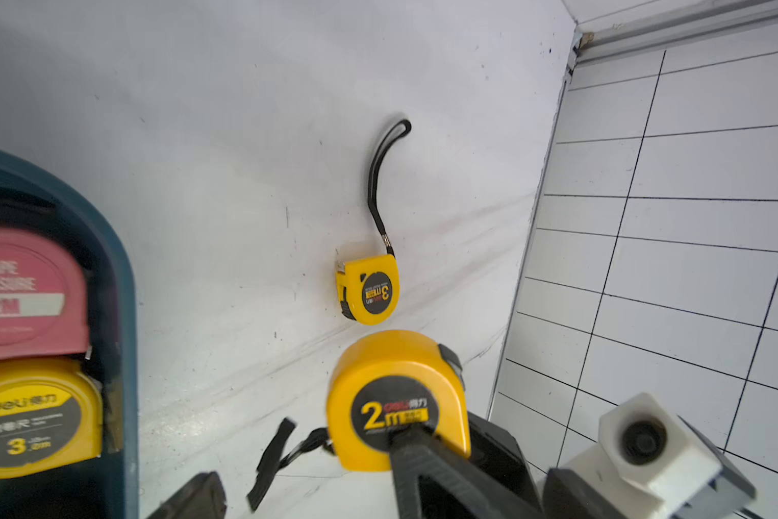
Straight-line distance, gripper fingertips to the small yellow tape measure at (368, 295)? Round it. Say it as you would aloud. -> eight inches
